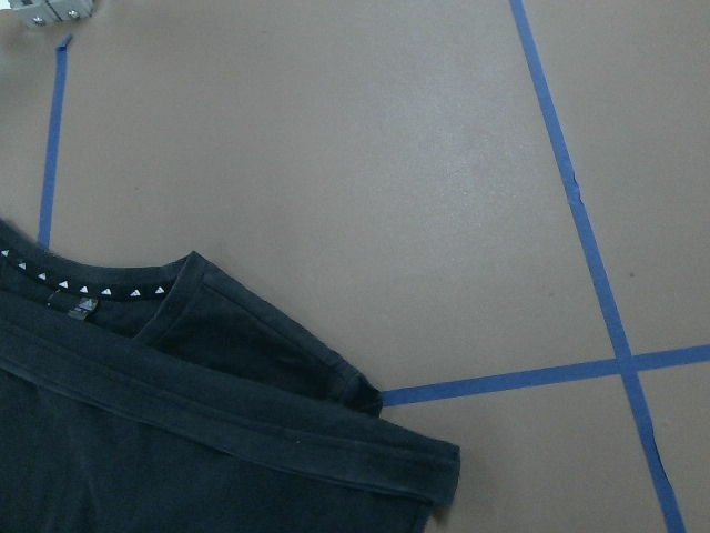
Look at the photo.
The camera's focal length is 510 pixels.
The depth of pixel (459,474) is 31.0 cm.
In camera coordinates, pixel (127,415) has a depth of 33.5 cm.
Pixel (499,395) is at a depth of 32.3 cm.
